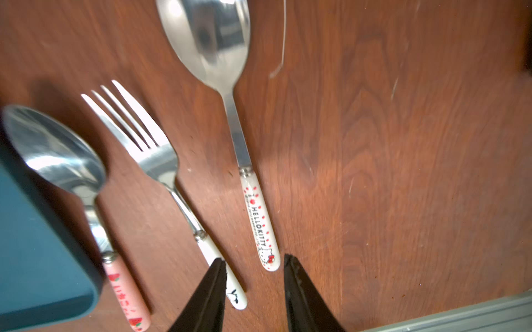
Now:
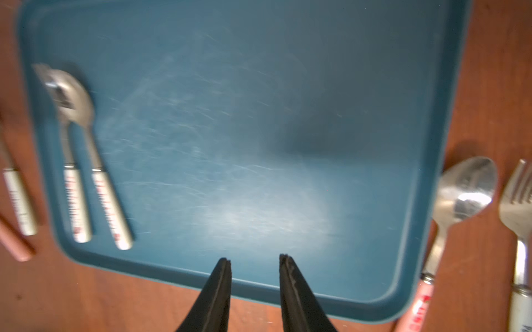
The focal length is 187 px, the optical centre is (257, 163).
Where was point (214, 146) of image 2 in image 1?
out of view
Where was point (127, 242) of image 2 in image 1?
out of view
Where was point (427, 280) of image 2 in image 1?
[107, 259]
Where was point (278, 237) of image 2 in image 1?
out of view
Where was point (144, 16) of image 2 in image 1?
out of view
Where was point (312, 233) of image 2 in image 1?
out of view
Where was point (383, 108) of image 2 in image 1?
out of view
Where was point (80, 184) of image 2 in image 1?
out of view
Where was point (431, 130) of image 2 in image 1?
out of view
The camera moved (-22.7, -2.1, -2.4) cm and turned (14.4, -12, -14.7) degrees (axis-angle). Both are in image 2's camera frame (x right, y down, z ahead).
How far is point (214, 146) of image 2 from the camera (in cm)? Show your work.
Same point in image 1: out of view, so can't triangulate
Depth by eye ≈ 17.1 cm
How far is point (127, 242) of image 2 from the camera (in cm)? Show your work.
Same point in image 1: out of view, so can't triangulate
Depth by eye ≈ 20.2 cm
